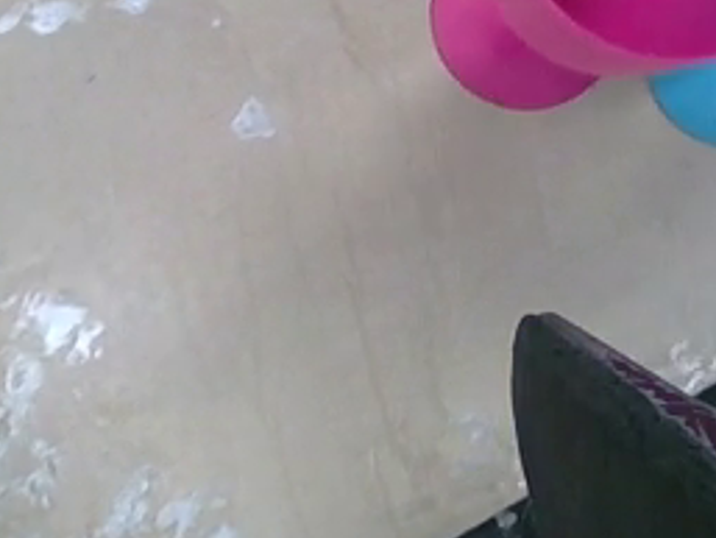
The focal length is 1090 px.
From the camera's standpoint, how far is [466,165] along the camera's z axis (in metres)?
0.43

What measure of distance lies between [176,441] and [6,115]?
5.72 inches

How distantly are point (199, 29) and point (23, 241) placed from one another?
0.11 m

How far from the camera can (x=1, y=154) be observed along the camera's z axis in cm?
41.8

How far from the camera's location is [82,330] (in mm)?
424

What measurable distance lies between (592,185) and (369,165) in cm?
8.8

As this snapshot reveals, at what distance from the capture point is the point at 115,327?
42.4cm

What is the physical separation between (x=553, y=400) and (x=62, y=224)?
0.32 m

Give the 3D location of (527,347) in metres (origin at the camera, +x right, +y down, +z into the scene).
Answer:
(0.022, 0.010, 0.146)

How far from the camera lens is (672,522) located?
0.328ft

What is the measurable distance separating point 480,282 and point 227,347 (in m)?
0.10

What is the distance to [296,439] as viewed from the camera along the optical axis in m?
0.43

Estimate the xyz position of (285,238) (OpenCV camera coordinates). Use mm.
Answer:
(-29, -13, 428)

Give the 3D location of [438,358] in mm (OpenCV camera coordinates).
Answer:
(31, 34, 435)

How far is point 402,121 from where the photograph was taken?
42.9 cm

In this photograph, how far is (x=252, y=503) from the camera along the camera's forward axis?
43.2 cm

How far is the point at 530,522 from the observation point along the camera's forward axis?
44.3cm

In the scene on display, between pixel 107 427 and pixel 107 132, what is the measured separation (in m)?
0.12
